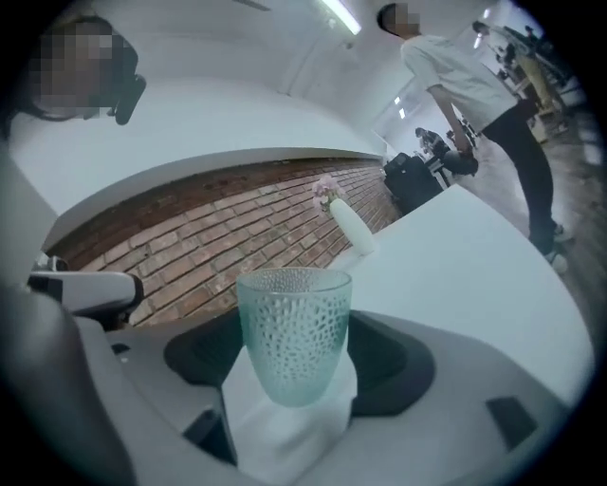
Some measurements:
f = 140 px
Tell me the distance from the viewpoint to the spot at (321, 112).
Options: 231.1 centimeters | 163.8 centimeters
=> 163.8 centimeters
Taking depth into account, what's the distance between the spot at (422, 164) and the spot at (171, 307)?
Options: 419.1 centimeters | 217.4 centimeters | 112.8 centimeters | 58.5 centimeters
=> 217.4 centimeters
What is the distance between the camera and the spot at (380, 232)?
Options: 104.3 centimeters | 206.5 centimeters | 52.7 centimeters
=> 52.7 centimeters
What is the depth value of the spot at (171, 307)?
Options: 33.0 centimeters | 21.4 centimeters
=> 33.0 centimeters
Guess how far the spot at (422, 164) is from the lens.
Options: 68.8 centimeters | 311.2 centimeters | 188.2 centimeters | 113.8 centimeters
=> 113.8 centimeters
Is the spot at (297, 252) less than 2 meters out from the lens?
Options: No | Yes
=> Yes
